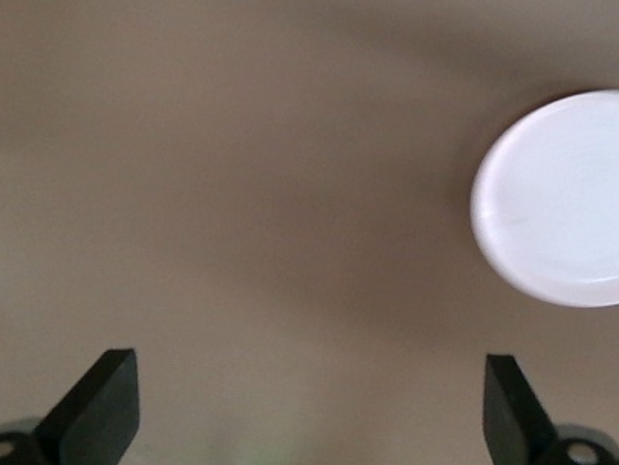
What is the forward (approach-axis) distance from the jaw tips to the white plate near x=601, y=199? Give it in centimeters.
31.2 centimeters

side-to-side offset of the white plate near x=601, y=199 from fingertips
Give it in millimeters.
right: 213 millimeters

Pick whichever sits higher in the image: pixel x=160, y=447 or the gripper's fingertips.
the gripper's fingertips

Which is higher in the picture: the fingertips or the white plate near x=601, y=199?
the white plate near x=601, y=199

